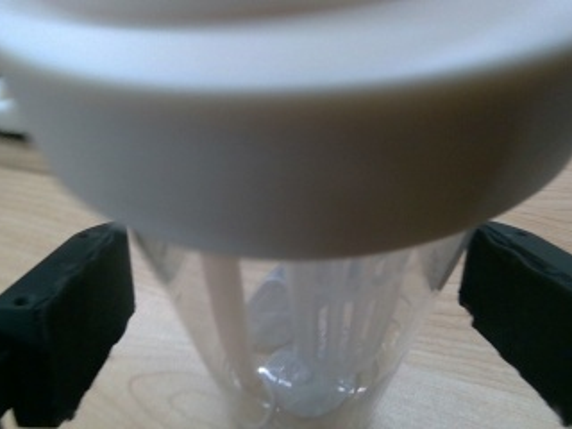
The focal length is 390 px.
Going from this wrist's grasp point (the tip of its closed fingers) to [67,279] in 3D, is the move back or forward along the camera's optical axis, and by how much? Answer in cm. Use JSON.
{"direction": "back", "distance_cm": 4.8}

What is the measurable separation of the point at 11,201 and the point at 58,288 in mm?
258

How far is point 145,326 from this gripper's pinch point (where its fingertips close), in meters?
0.12

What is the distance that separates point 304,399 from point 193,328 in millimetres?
60

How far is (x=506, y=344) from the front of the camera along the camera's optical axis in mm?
82

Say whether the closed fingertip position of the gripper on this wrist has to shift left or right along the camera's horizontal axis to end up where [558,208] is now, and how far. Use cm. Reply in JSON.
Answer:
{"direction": "right", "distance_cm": 15.9}

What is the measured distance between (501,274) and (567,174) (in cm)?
22.4

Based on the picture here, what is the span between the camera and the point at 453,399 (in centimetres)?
17.1

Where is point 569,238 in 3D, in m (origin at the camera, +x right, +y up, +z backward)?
(0.157, -0.014, -0.224)

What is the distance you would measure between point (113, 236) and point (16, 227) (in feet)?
0.72

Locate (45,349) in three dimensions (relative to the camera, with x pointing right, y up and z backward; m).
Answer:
(-0.038, -0.021, -0.058)

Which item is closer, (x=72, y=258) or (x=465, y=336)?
(x=72, y=258)

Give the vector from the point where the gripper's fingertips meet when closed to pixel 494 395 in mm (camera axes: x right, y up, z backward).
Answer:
(87, -70, -59)

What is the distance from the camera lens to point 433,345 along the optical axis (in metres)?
0.19

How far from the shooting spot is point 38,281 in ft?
0.21

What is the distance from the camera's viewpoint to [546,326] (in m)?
0.07

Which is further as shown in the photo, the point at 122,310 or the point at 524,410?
the point at 524,410

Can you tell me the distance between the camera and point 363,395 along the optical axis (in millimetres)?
172

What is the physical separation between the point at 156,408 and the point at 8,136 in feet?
0.92

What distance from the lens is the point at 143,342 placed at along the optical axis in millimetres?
190

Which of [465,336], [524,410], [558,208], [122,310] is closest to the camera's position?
[122,310]

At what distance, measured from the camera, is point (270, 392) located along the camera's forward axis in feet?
0.56

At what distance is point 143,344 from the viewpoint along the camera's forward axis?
0.19m

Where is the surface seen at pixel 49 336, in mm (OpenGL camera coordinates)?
(-37, -19, -59)

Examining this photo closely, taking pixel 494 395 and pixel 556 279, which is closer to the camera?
pixel 556 279

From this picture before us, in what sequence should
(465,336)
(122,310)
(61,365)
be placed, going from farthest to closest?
(465,336), (122,310), (61,365)
